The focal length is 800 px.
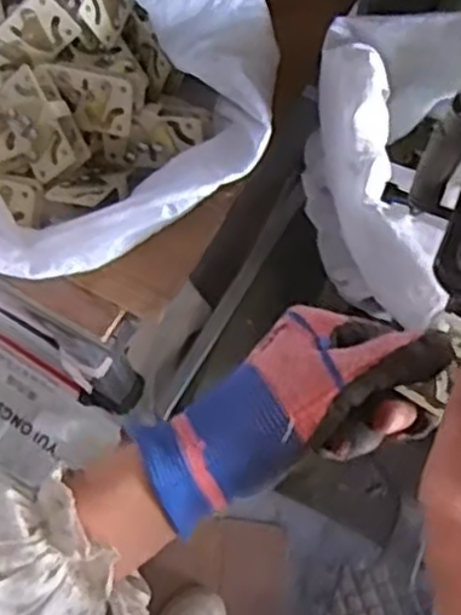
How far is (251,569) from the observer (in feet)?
4.46

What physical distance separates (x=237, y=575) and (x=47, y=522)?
1.06m

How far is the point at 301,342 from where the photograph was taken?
1.248ft

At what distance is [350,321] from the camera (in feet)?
1.31

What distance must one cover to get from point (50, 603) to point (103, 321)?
26.4 centimetres

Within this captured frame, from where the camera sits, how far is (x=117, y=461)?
0.36 metres

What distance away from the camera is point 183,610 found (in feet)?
4.29

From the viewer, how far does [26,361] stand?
1352 mm

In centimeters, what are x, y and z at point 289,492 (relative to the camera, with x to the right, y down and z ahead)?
(9.7, 30.6, 138.7)

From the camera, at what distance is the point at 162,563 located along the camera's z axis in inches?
52.81

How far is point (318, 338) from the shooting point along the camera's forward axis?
382 mm

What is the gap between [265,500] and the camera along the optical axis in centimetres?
138.7

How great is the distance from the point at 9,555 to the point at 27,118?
321mm

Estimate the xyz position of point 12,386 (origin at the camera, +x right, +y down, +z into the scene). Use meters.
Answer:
(-0.397, 0.143, 1.454)

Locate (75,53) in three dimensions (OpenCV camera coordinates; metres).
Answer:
(-0.118, -0.193, 0.591)

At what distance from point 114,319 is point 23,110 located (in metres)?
0.17

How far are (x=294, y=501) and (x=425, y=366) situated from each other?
1.04m
